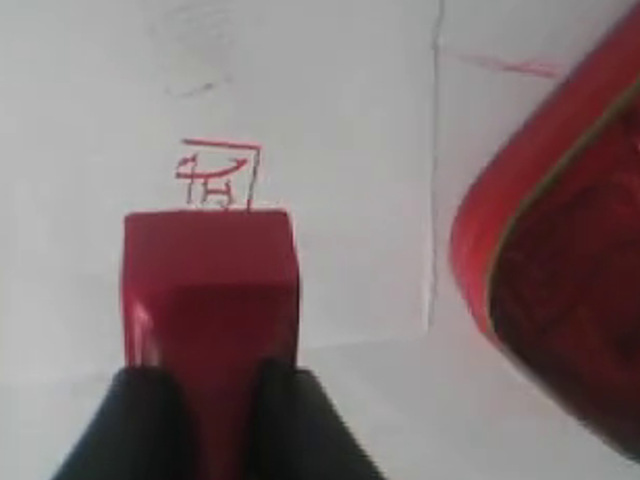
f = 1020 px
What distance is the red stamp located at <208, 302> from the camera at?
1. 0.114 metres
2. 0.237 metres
1

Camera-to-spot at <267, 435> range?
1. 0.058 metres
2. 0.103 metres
2

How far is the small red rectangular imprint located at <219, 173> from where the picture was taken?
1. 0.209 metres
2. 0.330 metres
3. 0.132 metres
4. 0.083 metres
1

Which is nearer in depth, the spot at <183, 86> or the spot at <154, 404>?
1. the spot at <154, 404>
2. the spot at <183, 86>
1

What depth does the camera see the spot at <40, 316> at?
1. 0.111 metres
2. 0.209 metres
2

